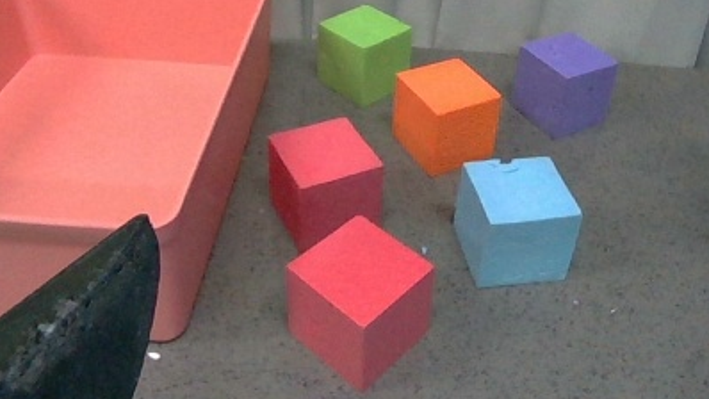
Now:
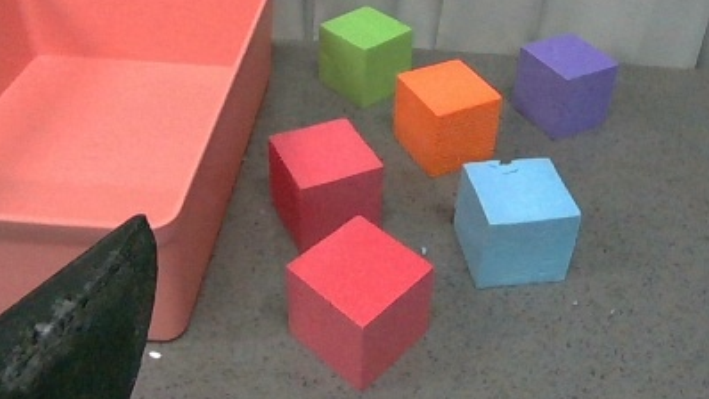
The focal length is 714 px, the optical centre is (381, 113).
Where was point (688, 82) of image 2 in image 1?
[687, 81]
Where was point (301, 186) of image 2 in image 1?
[301, 185]
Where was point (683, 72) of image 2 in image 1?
[682, 70]
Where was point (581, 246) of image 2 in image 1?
[582, 245]
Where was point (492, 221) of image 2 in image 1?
[493, 221]
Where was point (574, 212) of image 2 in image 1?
[575, 212]
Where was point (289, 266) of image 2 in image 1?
[289, 266]
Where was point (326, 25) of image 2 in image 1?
[325, 24]
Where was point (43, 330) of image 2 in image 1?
on the gripper
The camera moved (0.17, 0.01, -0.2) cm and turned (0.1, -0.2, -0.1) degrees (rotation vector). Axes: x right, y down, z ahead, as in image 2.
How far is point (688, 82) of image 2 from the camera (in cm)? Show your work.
Same point in image 1: (687, 81)
Lens distortion: small
With the camera's turn undone = (687, 81) rotated by (-0.1, 0.2, 0.1) degrees = (690, 83)
Disparity in x = 690 - 688 = 2 px, too small to triangulate
Depth by eye: about 70.6 cm
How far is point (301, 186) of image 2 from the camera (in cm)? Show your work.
Same point in image 1: (301, 185)
Lens distortion: small
With the camera's turn undone = (301, 185) rotated by (-0.1, 0.2, 0.1) degrees = (303, 186)
Disparity in x = 303 - 301 = 2 px, too small to triangulate
Depth by eye: about 45.0 cm
